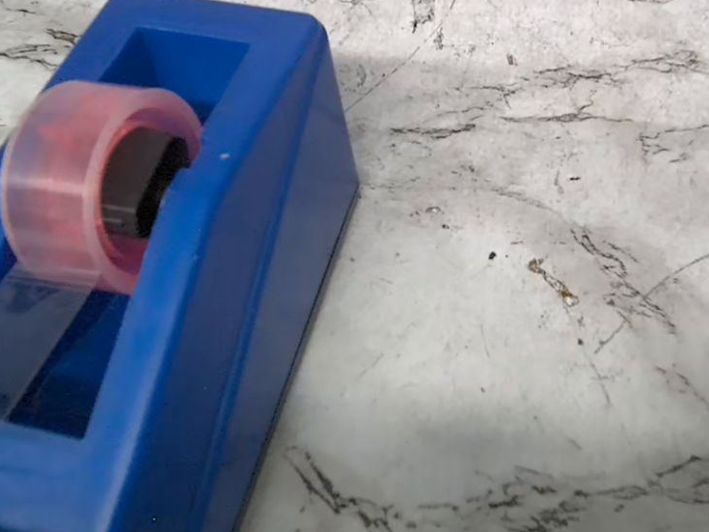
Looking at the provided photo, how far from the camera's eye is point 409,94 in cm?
23.6

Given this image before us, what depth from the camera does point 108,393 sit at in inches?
5.08

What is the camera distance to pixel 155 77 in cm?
17.5

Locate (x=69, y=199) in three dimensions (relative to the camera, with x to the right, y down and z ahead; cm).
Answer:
(-5.2, -1.2, 13.5)

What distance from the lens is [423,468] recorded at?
0.537 feet

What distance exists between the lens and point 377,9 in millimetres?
265

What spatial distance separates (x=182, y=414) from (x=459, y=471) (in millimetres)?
67

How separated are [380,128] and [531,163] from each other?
55 mm

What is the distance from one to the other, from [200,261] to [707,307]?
0.449 ft

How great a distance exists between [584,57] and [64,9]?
0.698ft

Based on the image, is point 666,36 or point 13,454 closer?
point 13,454

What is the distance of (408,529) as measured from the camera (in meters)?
0.16

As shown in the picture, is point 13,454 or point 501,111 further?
point 501,111

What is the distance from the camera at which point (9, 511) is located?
126 mm

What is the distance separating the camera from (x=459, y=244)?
196mm

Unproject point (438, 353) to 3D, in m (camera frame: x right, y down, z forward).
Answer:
(0.024, 0.022, 0.178)

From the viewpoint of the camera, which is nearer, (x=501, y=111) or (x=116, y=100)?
(x=116, y=100)

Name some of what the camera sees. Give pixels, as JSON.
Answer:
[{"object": "blue tape dispenser", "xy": [93, 351]}]
